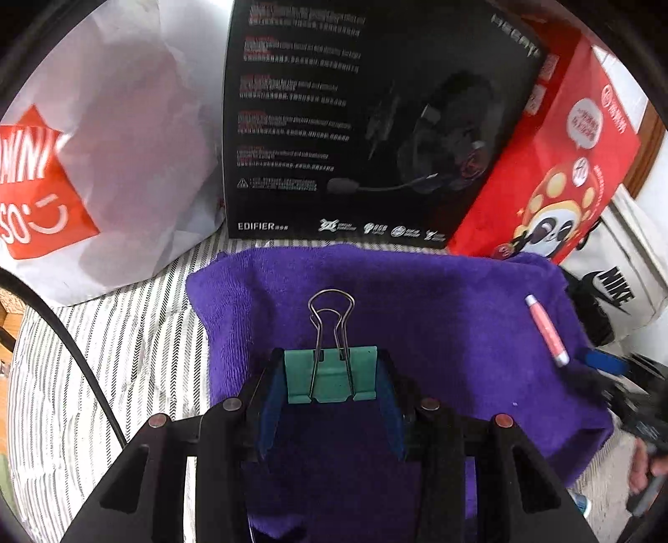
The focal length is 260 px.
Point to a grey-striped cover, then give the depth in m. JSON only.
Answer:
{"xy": [125, 355], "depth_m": 0.126}

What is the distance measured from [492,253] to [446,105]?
0.515ft

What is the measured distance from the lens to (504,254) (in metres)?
0.22

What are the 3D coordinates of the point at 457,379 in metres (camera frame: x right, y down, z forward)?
(0.090, 0.063, 0.157)

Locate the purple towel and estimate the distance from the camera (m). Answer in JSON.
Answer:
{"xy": [418, 318], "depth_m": 0.177}

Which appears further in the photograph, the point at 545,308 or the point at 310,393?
the point at 545,308

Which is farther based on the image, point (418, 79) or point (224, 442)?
point (418, 79)

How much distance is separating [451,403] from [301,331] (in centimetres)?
11.1

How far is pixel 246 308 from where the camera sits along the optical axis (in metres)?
0.13

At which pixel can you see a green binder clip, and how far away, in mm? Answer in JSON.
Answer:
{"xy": [331, 376], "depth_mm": 107}

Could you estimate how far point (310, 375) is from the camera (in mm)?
108

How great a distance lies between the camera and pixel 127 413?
106 millimetres

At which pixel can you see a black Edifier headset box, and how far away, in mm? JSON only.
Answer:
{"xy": [355, 125], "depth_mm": 135}

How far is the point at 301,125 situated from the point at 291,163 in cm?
2.8

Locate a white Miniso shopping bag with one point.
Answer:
(105, 167)

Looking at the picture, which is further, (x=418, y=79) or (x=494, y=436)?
(x=418, y=79)

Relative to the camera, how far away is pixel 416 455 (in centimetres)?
6.1

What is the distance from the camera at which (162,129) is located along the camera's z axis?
0.09 meters

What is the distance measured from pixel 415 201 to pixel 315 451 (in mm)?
189

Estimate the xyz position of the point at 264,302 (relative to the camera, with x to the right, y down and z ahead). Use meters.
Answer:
(-0.037, 0.007, 0.141)

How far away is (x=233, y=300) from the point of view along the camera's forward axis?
4.98 inches

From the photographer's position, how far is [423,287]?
7.15 inches
